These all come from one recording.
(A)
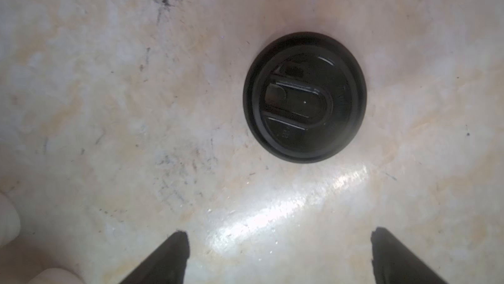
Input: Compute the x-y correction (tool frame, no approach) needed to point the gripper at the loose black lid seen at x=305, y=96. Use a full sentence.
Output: Getting the TCP in line with the loose black lid seen at x=305, y=96 takes 1.8 cm to the right and 4.2 cm up.
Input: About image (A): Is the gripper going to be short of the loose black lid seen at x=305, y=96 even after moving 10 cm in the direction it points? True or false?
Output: False
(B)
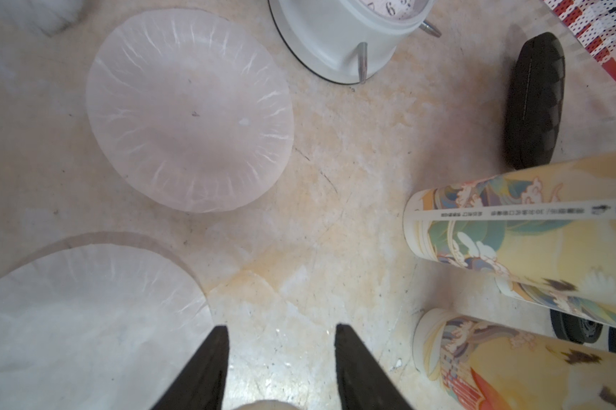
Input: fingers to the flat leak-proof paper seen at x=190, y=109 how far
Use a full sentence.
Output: Measured from the fingertips, the flat leak-proof paper seen at x=190, y=109 is 13.1 cm away.
